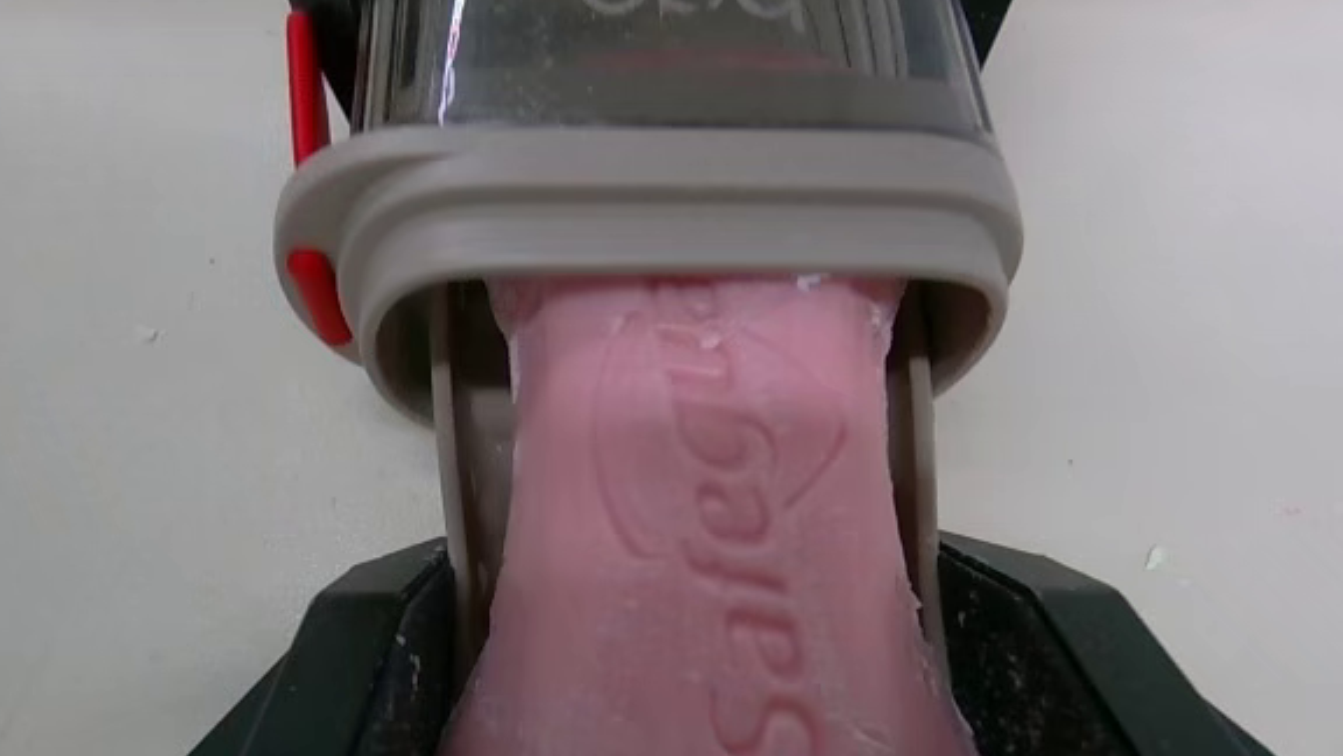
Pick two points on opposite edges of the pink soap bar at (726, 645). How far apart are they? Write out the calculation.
Physical size ≈ 3.9 cm
Opposite edges: (486, 645), (931, 645)
Size in pixels = 931 - 486 = 445 px
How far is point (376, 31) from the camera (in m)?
0.094
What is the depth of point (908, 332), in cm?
10.0
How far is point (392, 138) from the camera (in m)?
0.080
